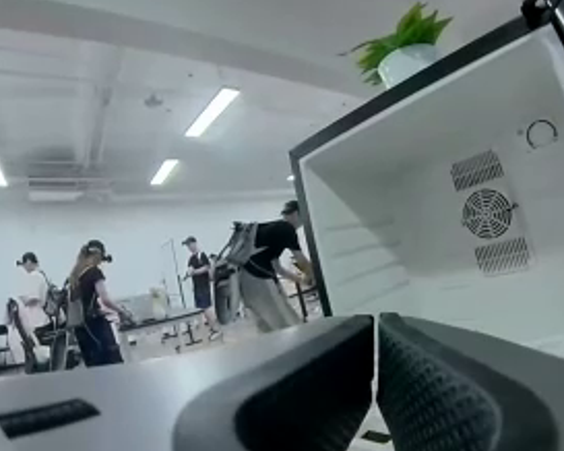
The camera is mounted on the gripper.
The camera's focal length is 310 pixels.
point (277, 375) camera distance - 77mm.
point (339, 269) camera depth - 454mm.
point (217, 34) camera distance - 1360mm.
